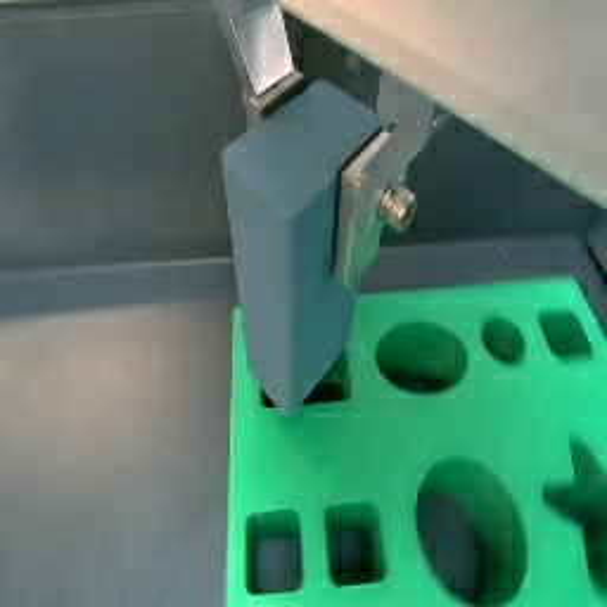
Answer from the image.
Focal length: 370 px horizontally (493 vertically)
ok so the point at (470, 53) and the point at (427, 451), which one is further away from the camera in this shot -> the point at (427, 451)
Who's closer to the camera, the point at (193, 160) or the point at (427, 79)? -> the point at (427, 79)
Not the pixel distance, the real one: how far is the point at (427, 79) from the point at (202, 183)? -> 9.3 inches
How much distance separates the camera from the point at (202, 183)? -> 11.3 inches
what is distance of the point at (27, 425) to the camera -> 10.0 inches
